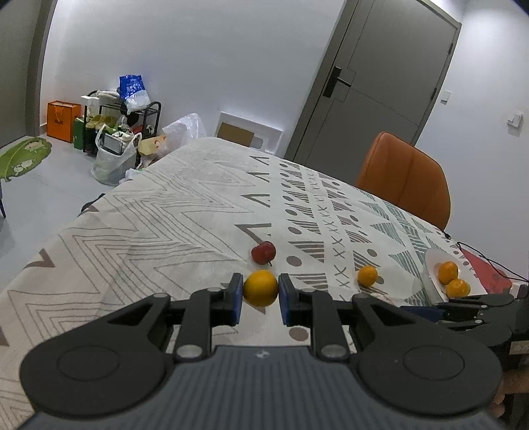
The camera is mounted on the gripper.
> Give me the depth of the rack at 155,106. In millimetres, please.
approx. 1557 mm
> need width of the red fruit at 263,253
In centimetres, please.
approx. 2.5 cm
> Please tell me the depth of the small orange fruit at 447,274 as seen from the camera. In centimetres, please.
approx. 31.8 cm
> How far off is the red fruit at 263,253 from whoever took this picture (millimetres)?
approx. 243 mm
